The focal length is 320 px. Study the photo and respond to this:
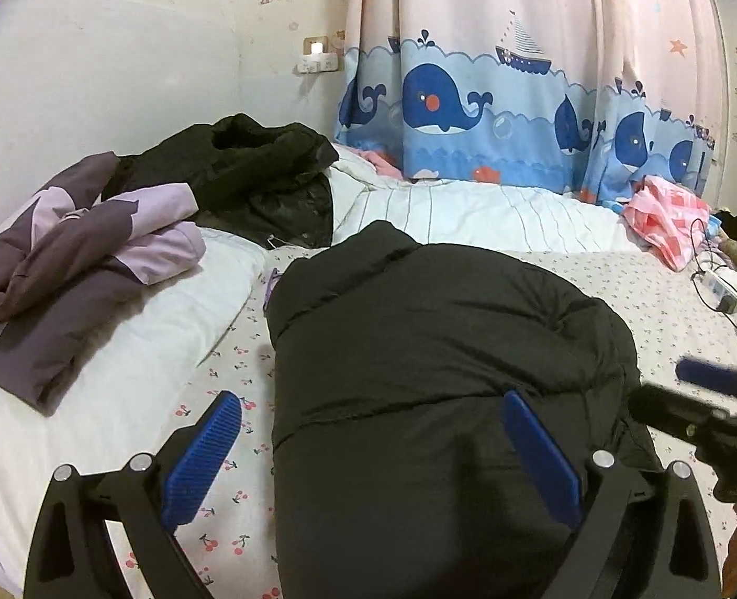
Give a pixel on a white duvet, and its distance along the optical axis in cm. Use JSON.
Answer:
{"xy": [475, 210], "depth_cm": 77.0}

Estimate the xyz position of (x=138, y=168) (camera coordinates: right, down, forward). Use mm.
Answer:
(-473, -273, 506)

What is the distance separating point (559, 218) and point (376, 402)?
0.808m

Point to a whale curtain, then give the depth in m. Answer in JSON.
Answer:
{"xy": [502, 104], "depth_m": 0.830}

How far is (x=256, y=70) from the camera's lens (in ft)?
3.057

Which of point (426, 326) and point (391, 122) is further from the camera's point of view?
point (391, 122)

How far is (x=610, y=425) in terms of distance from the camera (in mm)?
130

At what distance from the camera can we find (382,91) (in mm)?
864

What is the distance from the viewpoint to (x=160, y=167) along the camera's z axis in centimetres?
50.5

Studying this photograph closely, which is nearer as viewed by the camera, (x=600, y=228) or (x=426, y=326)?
(x=426, y=326)

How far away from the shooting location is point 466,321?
0.180 m

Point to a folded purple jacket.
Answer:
(71, 267)

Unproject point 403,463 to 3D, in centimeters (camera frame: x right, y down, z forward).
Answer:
(1.5, 7.0, 12.6)

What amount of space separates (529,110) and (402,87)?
1.391 ft

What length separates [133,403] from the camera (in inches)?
8.73

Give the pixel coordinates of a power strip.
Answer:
[727,282]

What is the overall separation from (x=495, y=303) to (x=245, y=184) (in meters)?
0.519

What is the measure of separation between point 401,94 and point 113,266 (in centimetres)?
91.1

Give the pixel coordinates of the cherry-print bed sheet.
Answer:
[224,476]

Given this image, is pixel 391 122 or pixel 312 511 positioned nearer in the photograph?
pixel 312 511

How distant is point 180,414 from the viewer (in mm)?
248

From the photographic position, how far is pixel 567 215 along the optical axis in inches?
29.09

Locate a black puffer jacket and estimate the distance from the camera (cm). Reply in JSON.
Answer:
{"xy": [437, 351], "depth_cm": 16.9}
